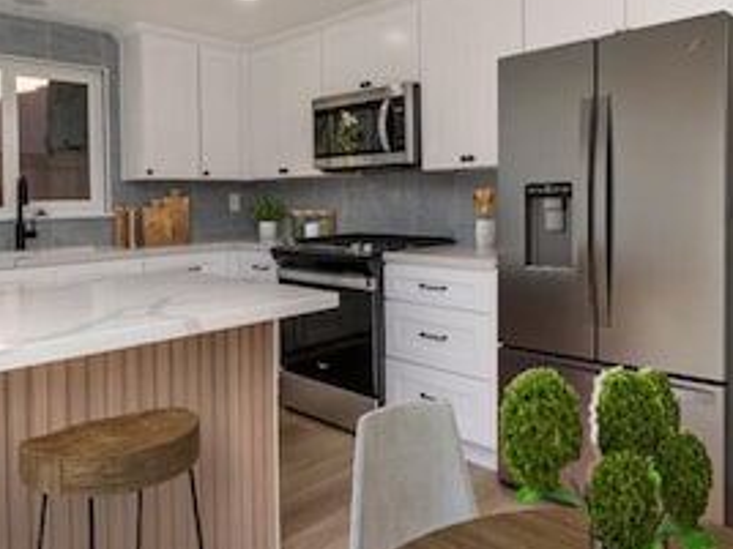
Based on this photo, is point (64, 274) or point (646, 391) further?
point (64, 274)

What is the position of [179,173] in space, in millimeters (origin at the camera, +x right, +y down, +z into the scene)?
(-1254, -717, 4407)

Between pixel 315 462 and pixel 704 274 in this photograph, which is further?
pixel 315 462

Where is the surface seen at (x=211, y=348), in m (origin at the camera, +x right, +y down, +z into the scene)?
(-0.47, 0.21, 2.07)

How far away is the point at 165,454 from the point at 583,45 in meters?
2.00

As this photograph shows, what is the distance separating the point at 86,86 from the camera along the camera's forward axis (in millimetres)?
4242

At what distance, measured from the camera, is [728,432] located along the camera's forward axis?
234 cm

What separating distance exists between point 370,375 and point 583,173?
5.08 feet

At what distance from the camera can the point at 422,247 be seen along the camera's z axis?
12.0ft

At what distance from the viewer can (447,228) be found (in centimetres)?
393

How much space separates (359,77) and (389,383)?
1.79 meters

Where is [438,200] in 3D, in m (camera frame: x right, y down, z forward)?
(0.45, -0.48, 3.96)

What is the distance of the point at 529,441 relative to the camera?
0.84 m

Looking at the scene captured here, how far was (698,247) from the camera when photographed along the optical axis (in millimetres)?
2229

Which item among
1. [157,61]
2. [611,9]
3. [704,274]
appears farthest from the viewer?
[157,61]

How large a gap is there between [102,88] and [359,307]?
238 cm

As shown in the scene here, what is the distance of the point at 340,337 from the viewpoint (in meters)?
3.55

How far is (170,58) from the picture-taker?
425 cm

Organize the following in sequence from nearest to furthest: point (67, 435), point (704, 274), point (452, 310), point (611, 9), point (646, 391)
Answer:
point (646, 391) < point (67, 435) < point (704, 274) < point (611, 9) < point (452, 310)

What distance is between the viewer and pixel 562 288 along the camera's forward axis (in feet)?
8.48

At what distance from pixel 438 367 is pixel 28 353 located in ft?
6.94

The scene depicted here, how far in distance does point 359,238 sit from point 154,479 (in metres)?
2.67

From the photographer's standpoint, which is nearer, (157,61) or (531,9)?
(531,9)
